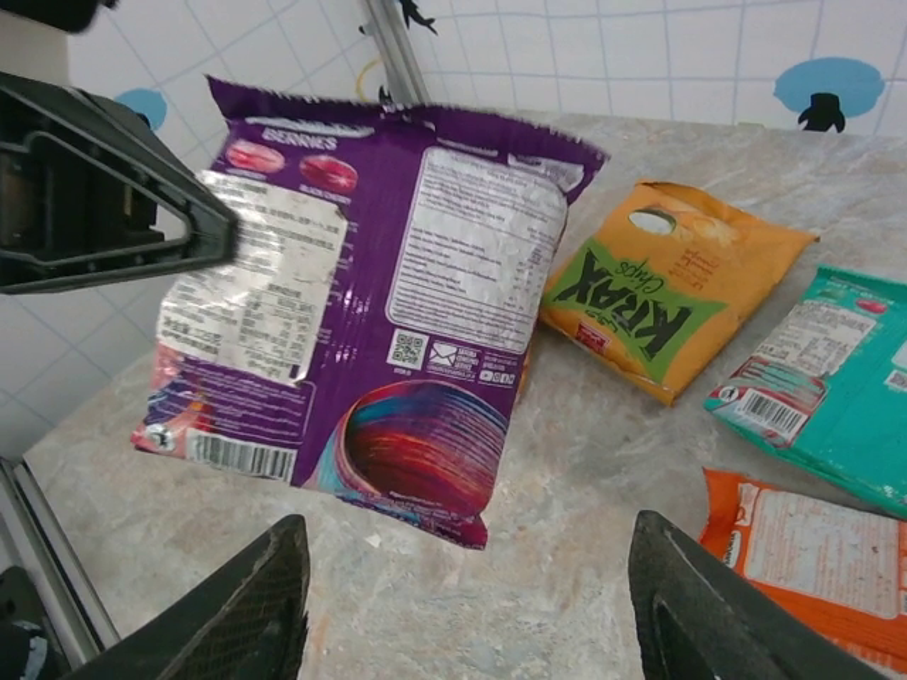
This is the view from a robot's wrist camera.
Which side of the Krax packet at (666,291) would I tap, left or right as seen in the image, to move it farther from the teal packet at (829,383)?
right

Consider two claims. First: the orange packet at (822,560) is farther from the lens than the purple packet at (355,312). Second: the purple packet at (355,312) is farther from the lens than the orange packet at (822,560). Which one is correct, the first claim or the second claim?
the first claim

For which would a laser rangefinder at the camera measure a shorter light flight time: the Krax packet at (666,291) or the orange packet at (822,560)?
the orange packet

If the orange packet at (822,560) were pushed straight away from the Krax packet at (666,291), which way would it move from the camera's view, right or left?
right

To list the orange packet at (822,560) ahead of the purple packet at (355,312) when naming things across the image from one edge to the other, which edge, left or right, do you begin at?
right

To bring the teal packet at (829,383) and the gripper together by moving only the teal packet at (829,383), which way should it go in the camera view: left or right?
left

